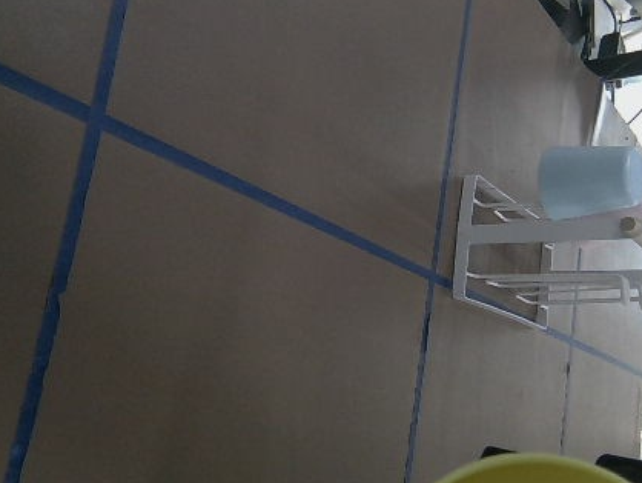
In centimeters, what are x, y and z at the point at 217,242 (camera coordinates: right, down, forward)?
(-6.9, 0.1, 47.7)

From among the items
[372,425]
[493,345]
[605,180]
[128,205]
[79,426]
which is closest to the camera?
[79,426]

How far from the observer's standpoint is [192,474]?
456mm

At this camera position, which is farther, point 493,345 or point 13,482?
point 493,345

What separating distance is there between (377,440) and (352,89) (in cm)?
30.2

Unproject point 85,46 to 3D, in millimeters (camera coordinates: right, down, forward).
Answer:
(-132, -109, 403)

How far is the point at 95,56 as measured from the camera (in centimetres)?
40.8

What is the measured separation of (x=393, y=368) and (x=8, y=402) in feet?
1.196

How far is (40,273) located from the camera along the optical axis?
37.7 cm

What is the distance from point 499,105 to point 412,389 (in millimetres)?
356

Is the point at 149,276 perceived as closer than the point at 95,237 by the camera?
No

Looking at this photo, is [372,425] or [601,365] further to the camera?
[601,365]

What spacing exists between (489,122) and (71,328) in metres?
0.558

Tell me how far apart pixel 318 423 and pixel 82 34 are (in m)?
0.329

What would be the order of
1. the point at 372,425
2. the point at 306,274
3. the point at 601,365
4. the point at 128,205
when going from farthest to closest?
1. the point at 601,365
2. the point at 372,425
3. the point at 306,274
4. the point at 128,205

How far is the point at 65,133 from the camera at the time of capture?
0.391 m

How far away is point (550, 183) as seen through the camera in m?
0.710

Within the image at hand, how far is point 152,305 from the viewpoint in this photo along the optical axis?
43.4 centimetres

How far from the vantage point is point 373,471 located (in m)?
0.615

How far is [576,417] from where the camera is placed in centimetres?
101.4

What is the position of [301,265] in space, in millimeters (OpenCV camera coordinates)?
(-15, 18, 545)

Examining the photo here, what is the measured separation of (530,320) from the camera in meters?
0.881

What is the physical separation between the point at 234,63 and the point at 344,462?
1.070 ft
